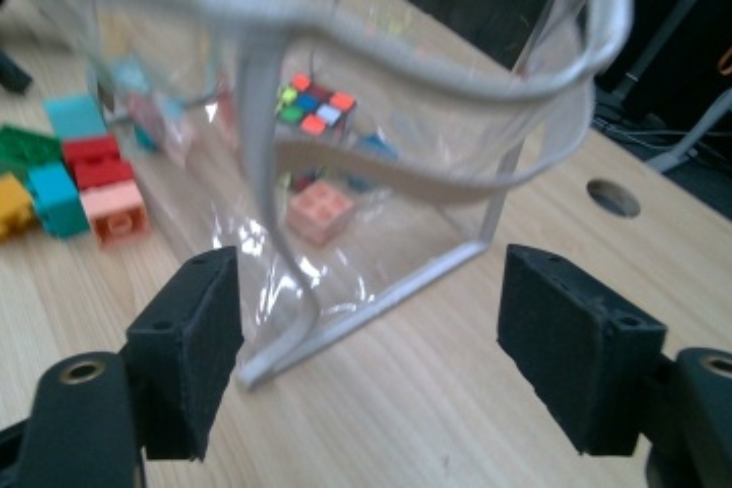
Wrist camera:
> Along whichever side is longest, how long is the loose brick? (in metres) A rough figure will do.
0.04 m
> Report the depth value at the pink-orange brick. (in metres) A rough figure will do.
0.29 m
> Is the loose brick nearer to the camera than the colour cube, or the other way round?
the loose brick
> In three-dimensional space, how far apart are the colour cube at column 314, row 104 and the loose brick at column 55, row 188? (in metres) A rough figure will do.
0.17 m
